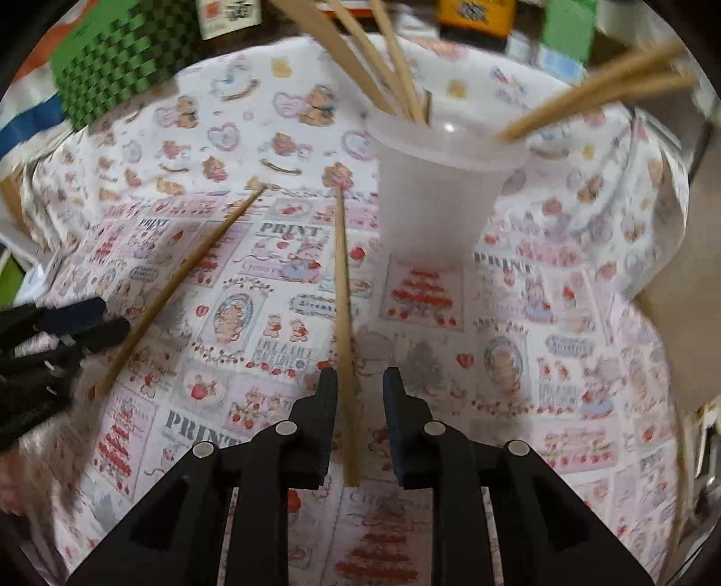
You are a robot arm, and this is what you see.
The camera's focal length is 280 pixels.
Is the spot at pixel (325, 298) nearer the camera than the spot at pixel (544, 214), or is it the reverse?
The spot at pixel (325, 298) is in front.
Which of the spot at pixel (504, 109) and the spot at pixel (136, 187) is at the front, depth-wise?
I'd say the spot at pixel (504, 109).
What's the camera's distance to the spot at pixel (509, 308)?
17.3 cm from the camera.
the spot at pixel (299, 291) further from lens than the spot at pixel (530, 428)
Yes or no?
yes
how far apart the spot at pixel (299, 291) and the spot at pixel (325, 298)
About 1.8 cm, straight-line.
